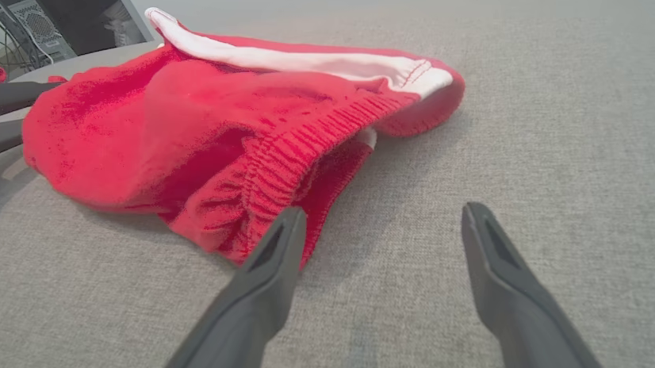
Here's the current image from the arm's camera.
> depth of the point at 387,312
Give it in mm. Tell me briefly.
About 134 millimetres from the camera.
> depth of the waistband near 298,143
Give it in mm. Tell me briefly.
About 127 millimetres from the camera.
> depth of the point at 514,297
Give it in mm. Tell me briefly.
About 72 millimetres from the camera.
> depth of the point at 317,332
Give it in mm. Tell me briefly.
About 138 millimetres from the camera.
